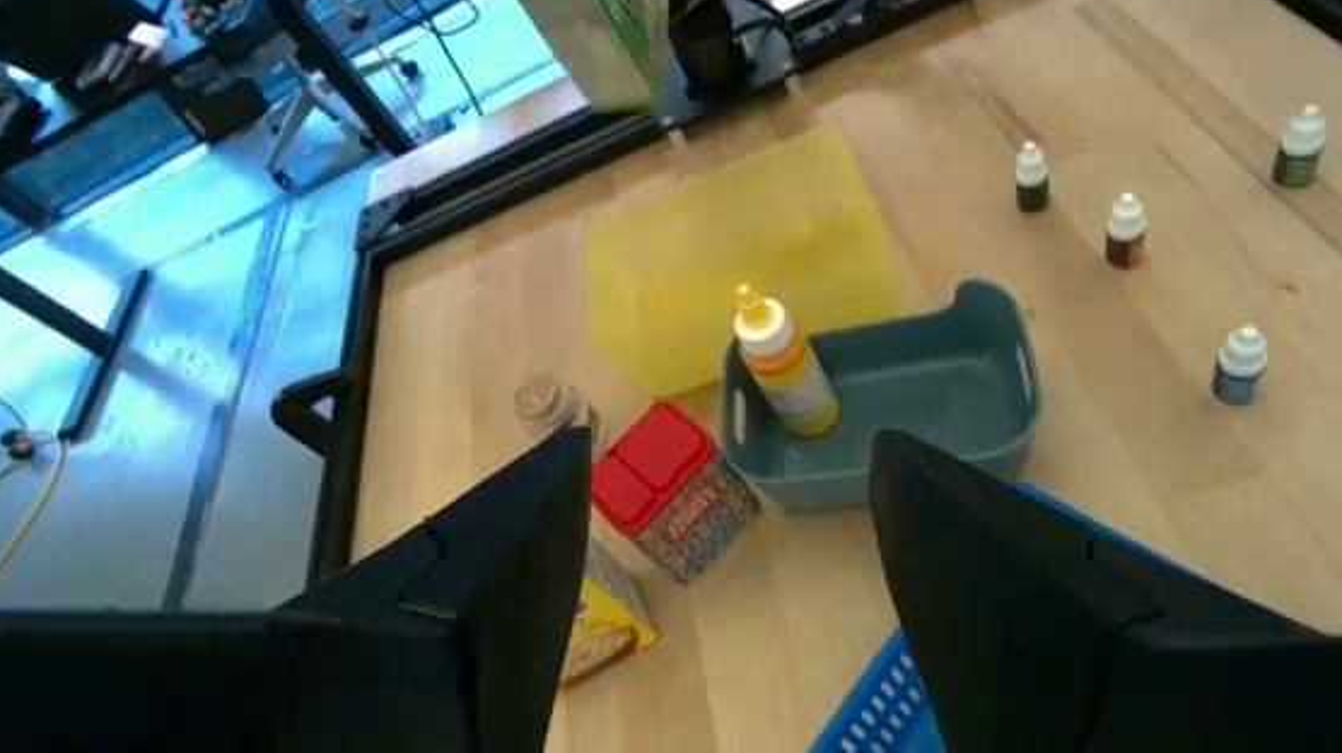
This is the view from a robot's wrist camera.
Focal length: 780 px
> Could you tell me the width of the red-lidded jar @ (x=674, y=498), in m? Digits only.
0.061
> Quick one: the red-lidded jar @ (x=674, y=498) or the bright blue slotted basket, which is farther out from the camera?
red-lidded jar
